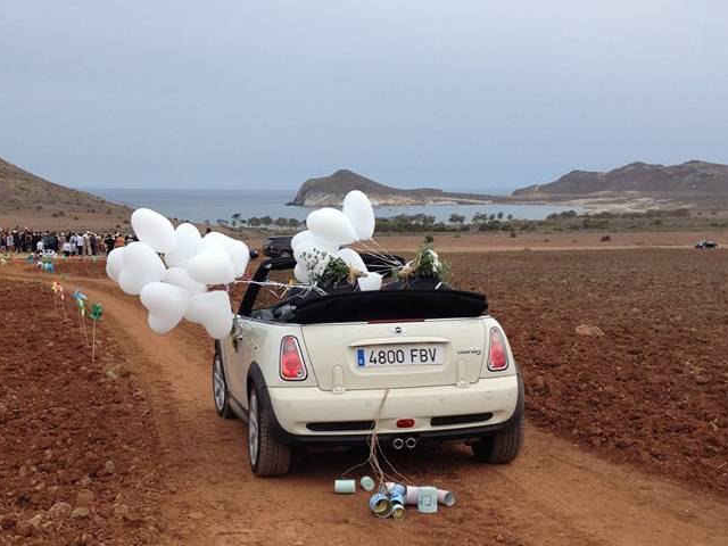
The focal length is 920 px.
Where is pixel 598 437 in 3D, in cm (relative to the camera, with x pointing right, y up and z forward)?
(201, -141, 796)

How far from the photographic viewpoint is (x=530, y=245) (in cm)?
6119

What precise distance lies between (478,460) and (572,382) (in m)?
2.79

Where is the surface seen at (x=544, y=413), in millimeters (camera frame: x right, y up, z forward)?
(1710, -1333, 8797)

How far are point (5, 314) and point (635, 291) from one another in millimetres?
13263

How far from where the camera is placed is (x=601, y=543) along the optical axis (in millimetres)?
5473

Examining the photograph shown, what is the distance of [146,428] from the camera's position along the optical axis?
843cm

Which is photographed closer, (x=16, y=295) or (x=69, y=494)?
(x=69, y=494)

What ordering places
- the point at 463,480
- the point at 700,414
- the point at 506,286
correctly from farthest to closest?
1. the point at 506,286
2. the point at 700,414
3. the point at 463,480

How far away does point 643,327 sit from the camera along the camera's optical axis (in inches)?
515

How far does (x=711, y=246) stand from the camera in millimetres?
53369

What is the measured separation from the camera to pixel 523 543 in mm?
5415

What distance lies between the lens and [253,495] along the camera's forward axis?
639 centimetres

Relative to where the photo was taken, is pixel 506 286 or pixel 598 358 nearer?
pixel 598 358

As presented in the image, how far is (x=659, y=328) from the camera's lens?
513 inches

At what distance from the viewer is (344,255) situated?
25.7ft

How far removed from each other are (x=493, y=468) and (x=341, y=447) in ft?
4.41

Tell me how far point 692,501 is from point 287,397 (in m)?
2.88

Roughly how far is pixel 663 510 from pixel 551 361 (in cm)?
453

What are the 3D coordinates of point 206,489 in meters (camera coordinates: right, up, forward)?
(-1.12, -1.54, 6.55)

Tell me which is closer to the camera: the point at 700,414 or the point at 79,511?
the point at 79,511

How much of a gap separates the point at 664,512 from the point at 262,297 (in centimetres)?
436

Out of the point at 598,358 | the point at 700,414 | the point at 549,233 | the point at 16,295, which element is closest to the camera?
the point at 700,414
